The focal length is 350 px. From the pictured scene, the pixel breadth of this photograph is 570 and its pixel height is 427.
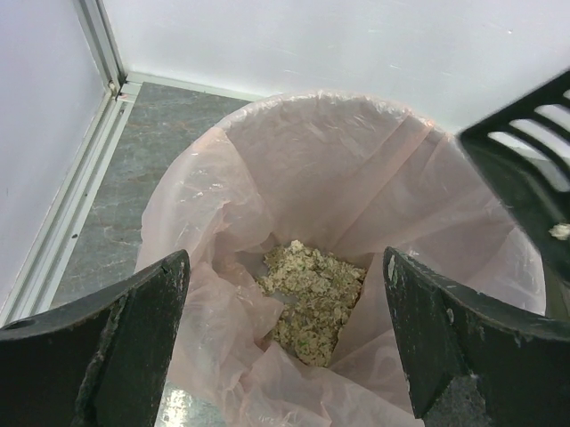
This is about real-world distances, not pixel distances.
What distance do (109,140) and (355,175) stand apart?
1.393 feet

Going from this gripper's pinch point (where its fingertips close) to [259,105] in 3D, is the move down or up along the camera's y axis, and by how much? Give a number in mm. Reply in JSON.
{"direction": "up", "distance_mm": 99}

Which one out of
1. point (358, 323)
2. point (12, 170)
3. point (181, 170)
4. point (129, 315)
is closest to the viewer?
point (129, 315)

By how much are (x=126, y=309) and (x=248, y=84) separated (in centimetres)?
59.0

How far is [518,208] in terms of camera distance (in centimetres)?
17.3

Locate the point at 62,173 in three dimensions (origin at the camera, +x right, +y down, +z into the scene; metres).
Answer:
(-0.347, -0.063, 0.527)

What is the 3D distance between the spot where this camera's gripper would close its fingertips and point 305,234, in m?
0.288

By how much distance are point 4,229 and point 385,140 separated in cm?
45.8

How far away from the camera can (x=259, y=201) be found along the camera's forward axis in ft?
0.836

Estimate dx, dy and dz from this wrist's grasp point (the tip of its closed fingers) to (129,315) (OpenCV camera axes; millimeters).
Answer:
(-42, 8, -54)

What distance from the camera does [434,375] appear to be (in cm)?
9.7

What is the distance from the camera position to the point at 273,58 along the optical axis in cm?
57.6

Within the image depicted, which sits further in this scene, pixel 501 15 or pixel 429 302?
pixel 501 15

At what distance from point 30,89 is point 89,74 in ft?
0.466

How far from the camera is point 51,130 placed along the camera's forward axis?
0.485m

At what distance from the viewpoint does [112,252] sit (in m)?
0.453

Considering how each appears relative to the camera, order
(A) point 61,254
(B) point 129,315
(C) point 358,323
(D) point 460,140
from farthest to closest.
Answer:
(A) point 61,254 → (C) point 358,323 → (D) point 460,140 → (B) point 129,315

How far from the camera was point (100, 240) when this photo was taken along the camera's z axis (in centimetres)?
45.7

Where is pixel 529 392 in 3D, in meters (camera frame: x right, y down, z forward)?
(0.042, 0.031, 0.060)

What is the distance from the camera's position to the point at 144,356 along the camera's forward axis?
0.104 meters

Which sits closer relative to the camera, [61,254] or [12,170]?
[12,170]

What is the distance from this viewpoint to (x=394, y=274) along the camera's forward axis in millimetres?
133

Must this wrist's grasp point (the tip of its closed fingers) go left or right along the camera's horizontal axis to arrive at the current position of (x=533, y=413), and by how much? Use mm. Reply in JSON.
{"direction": "right", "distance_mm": 46}

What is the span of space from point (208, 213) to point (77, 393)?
13.8 cm

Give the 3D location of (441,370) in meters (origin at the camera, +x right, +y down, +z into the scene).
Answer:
(0.040, 0.042, 0.092)

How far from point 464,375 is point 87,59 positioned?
2.154ft
